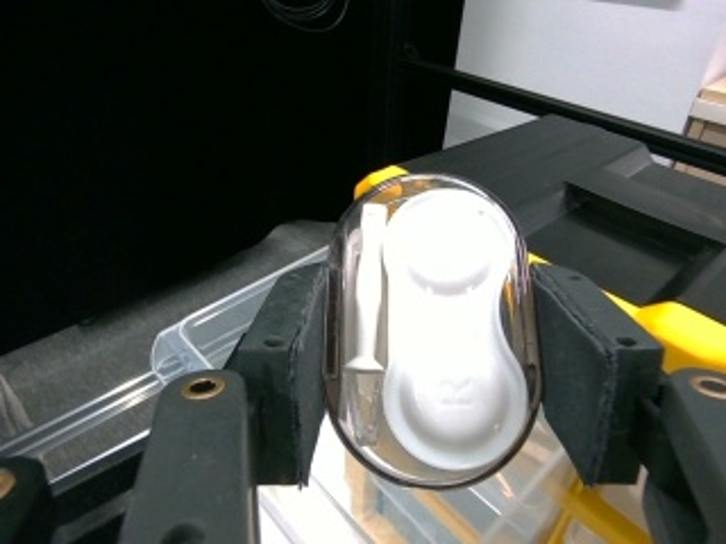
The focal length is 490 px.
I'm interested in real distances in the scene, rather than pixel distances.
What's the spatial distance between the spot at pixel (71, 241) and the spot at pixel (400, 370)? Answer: 135.0 cm
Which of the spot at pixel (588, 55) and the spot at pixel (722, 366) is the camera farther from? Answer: The spot at pixel (588, 55)
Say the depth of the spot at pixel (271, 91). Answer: 133.3 cm
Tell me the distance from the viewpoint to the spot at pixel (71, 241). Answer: 122.2 cm
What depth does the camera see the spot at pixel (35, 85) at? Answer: 100.2 cm
